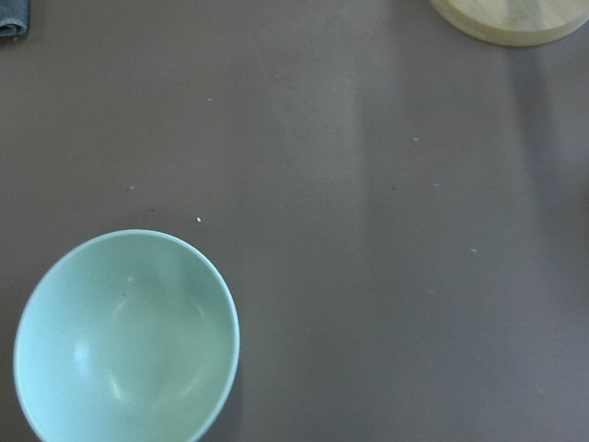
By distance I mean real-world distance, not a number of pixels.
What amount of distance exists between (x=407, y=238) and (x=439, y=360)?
0.085 m

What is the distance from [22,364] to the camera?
262mm

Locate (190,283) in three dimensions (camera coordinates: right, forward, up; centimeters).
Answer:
(-7.2, 29.2, -4.4)

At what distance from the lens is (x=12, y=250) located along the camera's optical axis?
32.8 cm

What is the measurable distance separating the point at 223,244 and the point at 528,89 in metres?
0.267

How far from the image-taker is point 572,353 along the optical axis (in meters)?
0.280

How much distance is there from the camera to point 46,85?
36.6 centimetres

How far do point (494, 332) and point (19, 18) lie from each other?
1.517 ft

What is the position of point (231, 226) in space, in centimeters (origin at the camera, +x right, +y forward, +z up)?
(-4.8, 32.1, -0.6)

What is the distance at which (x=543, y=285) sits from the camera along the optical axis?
0.960 ft

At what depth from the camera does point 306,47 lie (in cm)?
35.9

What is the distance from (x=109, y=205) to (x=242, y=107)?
5.18 inches

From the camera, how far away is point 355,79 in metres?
0.347

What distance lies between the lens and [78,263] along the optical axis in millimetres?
277

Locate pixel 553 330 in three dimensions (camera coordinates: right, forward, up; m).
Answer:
(0.173, 0.285, -0.074)

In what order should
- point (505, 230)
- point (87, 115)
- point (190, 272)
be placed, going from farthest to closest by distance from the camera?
point (87, 115) → point (505, 230) → point (190, 272)

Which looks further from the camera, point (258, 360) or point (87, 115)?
point (87, 115)

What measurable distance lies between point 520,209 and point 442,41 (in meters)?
0.152

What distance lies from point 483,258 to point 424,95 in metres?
0.135

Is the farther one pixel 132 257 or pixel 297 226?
pixel 297 226

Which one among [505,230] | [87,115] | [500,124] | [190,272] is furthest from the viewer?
[87,115]

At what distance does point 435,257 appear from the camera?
0.303 m
